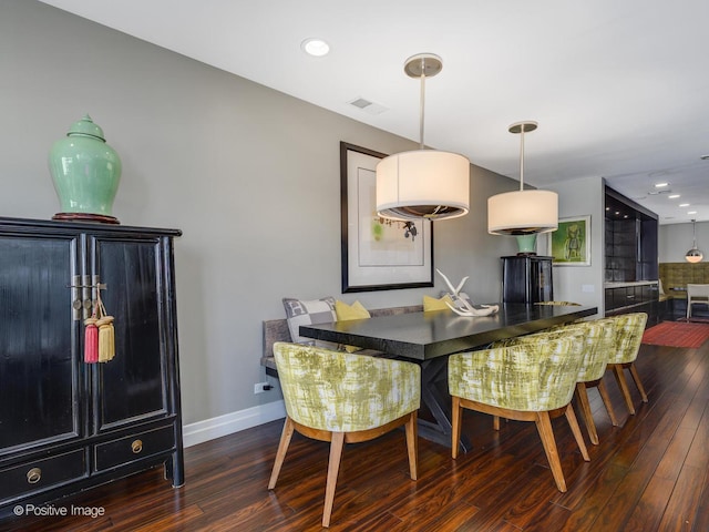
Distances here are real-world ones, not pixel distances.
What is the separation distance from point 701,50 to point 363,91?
2.24 m

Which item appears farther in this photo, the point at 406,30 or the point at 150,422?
the point at 406,30

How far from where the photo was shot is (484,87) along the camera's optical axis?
2.99 meters

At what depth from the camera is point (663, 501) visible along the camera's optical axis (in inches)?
72.9

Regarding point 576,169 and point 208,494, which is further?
point 576,169

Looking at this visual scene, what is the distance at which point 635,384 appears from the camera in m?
3.59

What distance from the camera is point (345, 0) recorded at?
6.74ft

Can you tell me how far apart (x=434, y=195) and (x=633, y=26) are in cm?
150

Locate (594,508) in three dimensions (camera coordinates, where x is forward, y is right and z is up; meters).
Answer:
(1.81, 1.12, -1.13)

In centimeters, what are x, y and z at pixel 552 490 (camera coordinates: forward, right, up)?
(196, 100, -114)

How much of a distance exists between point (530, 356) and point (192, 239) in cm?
217

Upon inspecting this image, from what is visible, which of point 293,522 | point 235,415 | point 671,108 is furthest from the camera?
point 671,108

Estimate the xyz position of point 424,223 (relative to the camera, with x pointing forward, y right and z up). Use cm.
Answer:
(437, 79, 48)

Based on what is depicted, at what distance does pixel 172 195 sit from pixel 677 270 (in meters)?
13.8

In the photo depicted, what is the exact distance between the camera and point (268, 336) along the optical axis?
9.54 ft

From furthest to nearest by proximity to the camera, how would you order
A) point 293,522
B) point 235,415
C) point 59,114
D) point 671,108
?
point 671,108, point 235,415, point 59,114, point 293,522

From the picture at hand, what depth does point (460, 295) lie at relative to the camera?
10.9 ft

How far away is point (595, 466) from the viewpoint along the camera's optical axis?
2203mm

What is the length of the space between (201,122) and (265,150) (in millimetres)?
503

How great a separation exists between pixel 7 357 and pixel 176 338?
0.67 meters

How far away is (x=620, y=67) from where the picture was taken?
8.85ft

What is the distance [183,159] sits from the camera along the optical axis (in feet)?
8.43

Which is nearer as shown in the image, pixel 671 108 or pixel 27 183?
pixel 27 183
